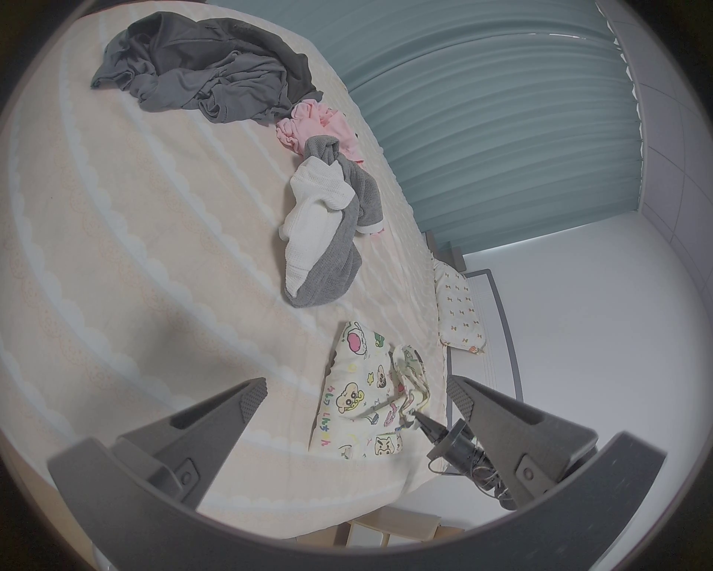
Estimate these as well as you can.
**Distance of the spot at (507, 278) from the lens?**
4.3 ft

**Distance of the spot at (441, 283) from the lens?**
4.1 ft

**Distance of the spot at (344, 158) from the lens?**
0.9 ft

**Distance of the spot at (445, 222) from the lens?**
5.3 ft

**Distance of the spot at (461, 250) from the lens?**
5.7 ft

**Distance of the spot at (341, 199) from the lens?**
0.8 ft

